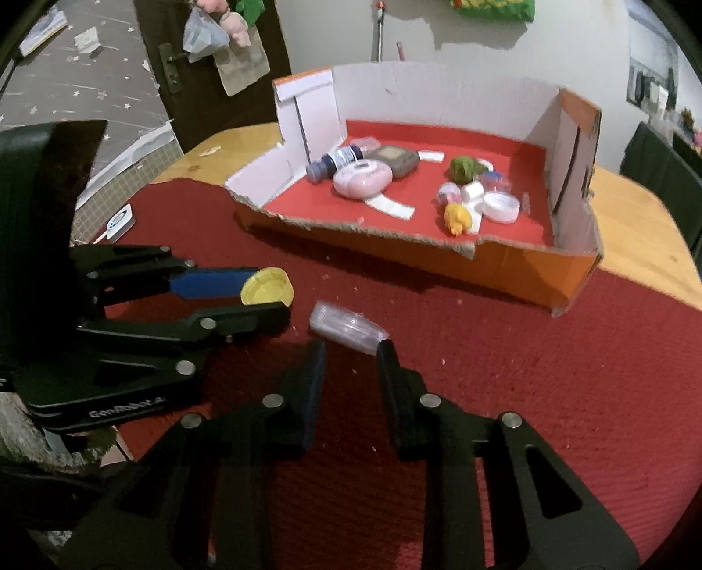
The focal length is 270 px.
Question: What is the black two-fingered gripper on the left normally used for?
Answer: It is used for grasping and moving objects.

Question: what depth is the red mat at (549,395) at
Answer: 10.8cm.

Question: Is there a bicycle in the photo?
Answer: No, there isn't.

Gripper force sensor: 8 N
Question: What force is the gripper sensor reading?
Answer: 8 N

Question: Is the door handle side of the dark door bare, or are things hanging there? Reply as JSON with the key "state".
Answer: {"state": "things hanging"}

